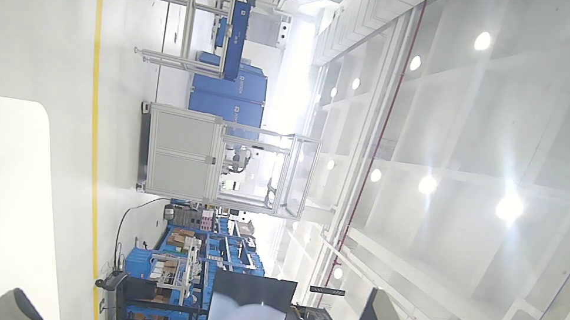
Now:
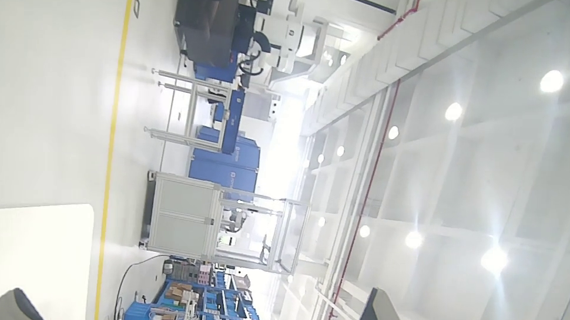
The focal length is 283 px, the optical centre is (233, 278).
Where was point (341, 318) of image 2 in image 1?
[345, 266]
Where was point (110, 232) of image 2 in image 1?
[102, 172]
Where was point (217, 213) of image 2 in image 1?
[219, 151]
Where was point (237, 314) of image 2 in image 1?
[240, 260]
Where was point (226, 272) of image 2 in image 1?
[229, 218]
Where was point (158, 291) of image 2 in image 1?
[160, 237]
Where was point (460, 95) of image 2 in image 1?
[491, 23]
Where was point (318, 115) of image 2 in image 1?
[332, 40]
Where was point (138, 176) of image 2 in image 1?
[131, 107]
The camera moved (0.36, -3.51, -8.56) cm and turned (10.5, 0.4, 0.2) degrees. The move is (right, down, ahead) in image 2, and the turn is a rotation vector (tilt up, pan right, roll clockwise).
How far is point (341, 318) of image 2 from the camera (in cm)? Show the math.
In image 1: (345, 266)
Lens distortion: small
Without the rotation = (345, 266) rotated by (-10.5, -0.4, -0.2) degrees = (344, 318)
Parallax in x = 344 - 341 = 3 px, too small to triangulate
Estimated depth ≈ 652.4 cm
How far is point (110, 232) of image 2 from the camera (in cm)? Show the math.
In image 1: (102, 172)
Lens distortion: small
Without the rotation = (102, 172) rotated by (-10.5, -0.4, -0.2) degrees = (106, 228)
Parallax in x = 106 - 110 = -4 px, too small to triangulate
Estimated depth ≈ 229.9 cm
